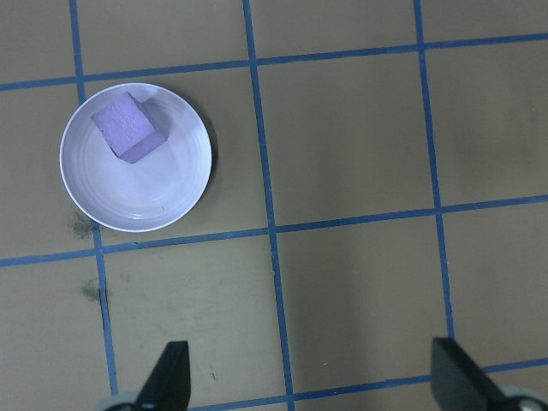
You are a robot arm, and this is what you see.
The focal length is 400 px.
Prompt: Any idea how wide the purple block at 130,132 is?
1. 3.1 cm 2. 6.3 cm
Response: 2

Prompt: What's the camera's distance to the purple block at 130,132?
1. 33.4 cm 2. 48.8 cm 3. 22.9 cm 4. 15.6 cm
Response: 2

